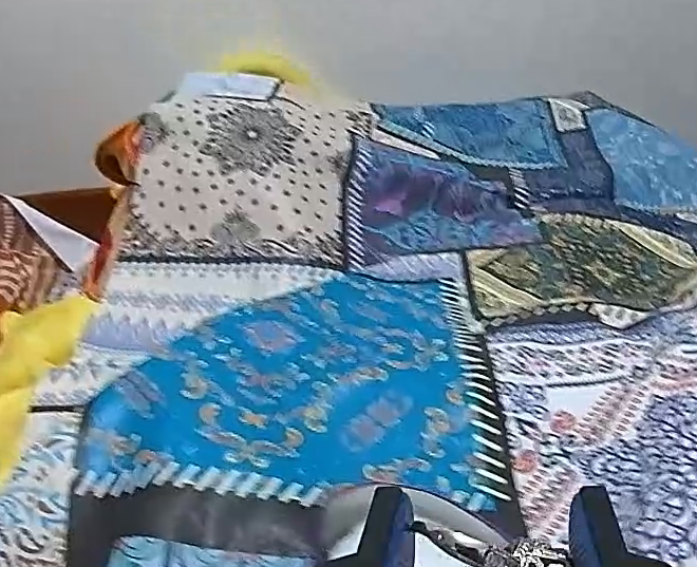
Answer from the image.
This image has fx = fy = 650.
Q1. Please determine how far apart the surface at (443,191) and the surface at (311,149) are. Answer in m. Leave out the unit.
A1. 0.158

Q2. Give me the depth of the surface at (237,278). Answer in m. Leave out the unit.
A2. 0.587

Q3. Checking: how far is the surface at (311,149) from my camera right now in m? Leave out the unit.
A3. 0.674

Q4. Find the distance between the surface at (88,232) and the camera. Answer in m. Leave out the unit.
A4. 0.934

Q5. Camera-to-surface at (341,181) range in m? Leave out the unit.
A5. 0.674

Q6. how far away is the surface at (443,191) from the camera in this shot
Answer in m. Leave out the unit.
A6. 0.721

